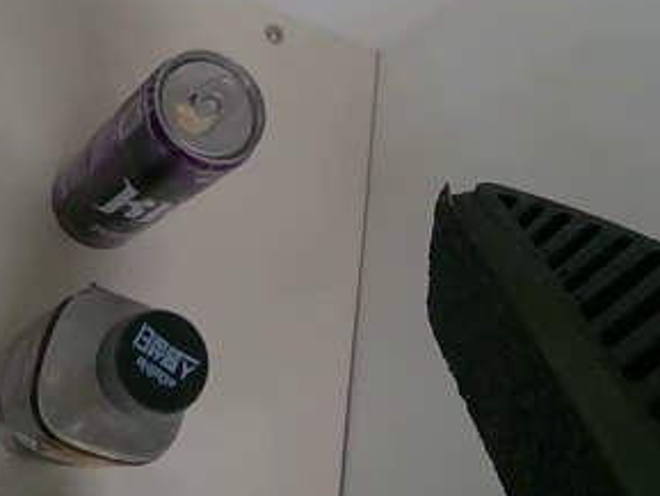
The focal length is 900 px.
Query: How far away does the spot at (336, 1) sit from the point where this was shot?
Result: 60.2 cm
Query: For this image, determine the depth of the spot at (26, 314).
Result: 47.1 cm
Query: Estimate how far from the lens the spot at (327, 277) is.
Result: 58.6 cm
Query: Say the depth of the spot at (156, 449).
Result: 36.6 cm
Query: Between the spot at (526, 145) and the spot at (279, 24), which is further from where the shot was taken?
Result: the spot at (279, 24)
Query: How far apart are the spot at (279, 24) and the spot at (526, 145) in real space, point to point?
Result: 20.8 cm
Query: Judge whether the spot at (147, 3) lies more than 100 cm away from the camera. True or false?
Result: false
